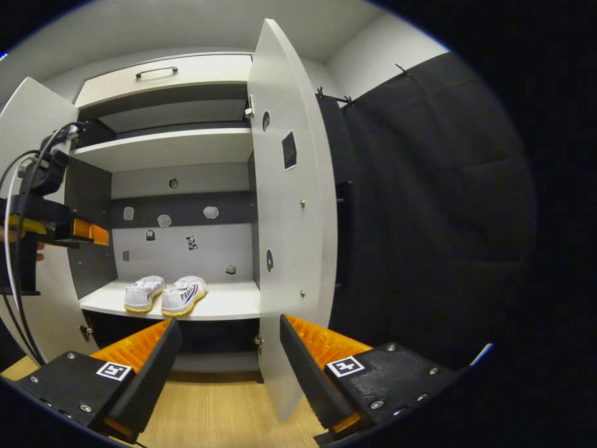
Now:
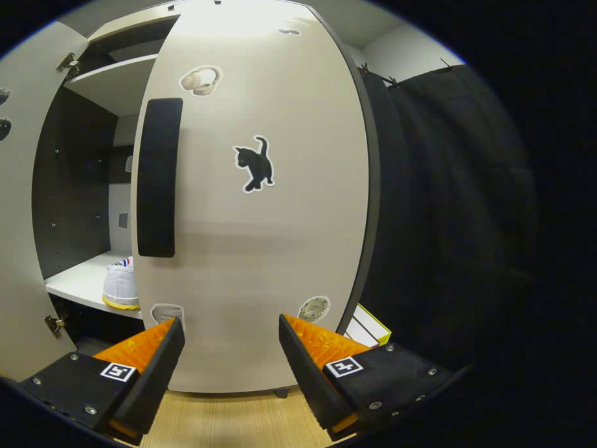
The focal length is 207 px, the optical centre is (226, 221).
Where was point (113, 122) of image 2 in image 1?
[109, 178]
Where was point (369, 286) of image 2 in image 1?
[338, 290]
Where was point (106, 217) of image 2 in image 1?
[113, 255]
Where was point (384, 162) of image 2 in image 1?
[337, 184]
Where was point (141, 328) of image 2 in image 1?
hidden
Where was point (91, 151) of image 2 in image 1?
[97, 204]
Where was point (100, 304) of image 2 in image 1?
[122, 311]
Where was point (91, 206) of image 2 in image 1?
[102, 245]
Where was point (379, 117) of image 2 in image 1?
[332, 142]
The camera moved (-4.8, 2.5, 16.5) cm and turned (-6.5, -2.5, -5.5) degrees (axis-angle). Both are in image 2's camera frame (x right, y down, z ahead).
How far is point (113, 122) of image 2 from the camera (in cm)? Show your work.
In image 1: (109, 178)
Lens distortion: too large to triangulate
Depth ≈ 42.8 cm
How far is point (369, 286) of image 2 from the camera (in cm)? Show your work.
In image 1: (338, 290)
Lens distortion: too large to triangulate
Depth ≈ 58.7 cm
